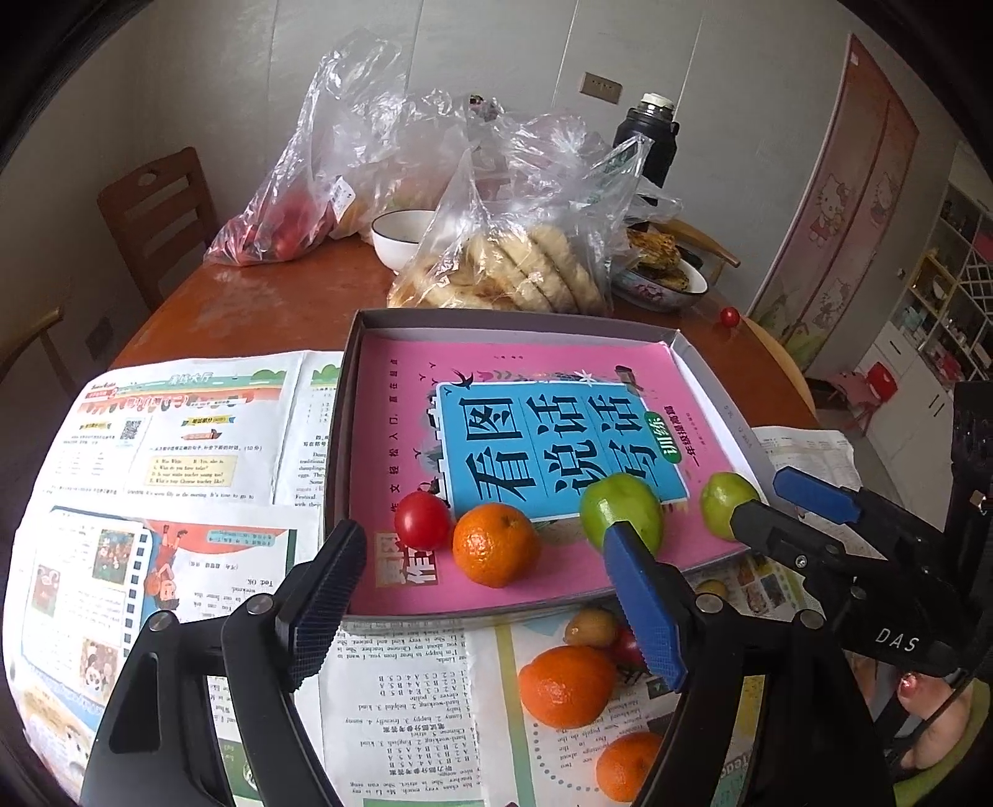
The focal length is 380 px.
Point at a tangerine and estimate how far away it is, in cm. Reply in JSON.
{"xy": [494, 545], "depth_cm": 16.7}
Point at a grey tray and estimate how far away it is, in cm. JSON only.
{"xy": [347, 397], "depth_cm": 23.6}
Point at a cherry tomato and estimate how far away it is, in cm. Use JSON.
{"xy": [422, 520], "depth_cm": 17.7}
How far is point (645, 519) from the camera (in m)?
0.183
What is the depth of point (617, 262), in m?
0.402
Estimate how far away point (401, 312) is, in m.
0.287
